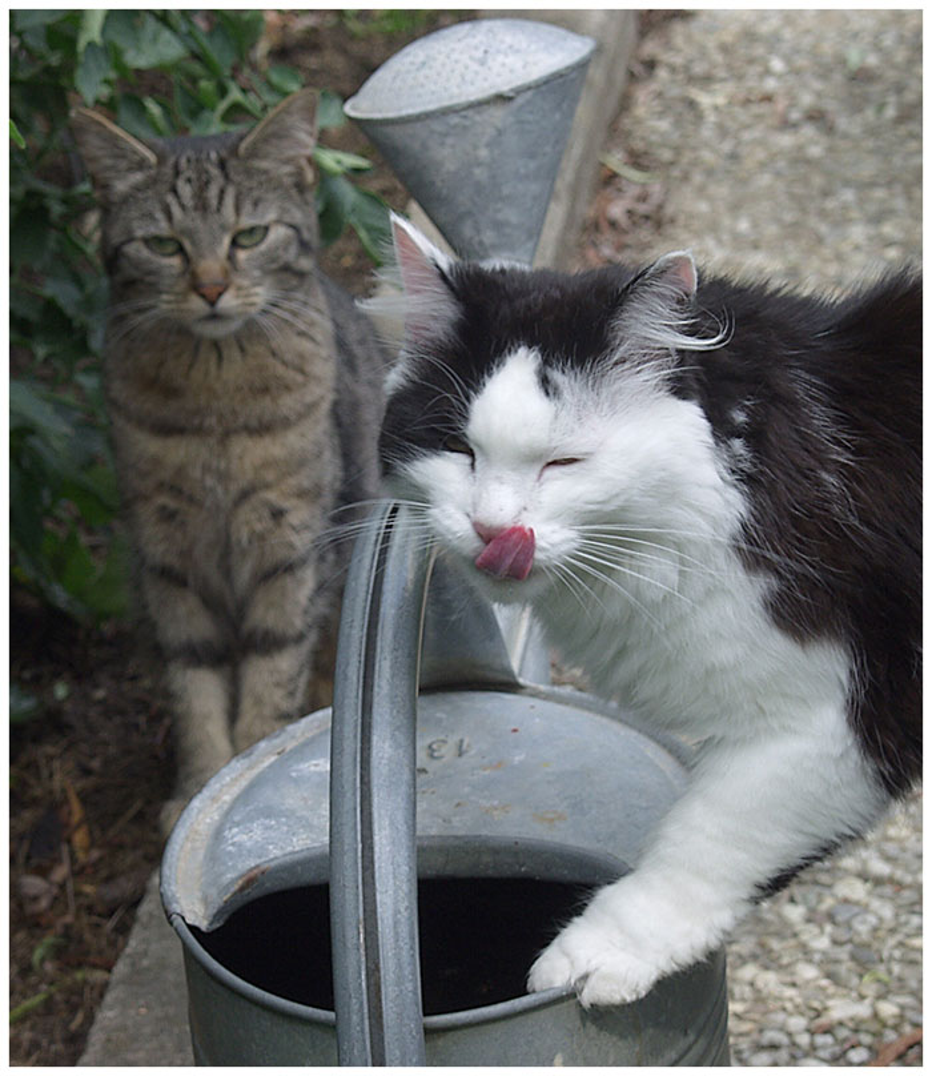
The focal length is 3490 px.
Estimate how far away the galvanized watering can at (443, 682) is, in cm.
129.7
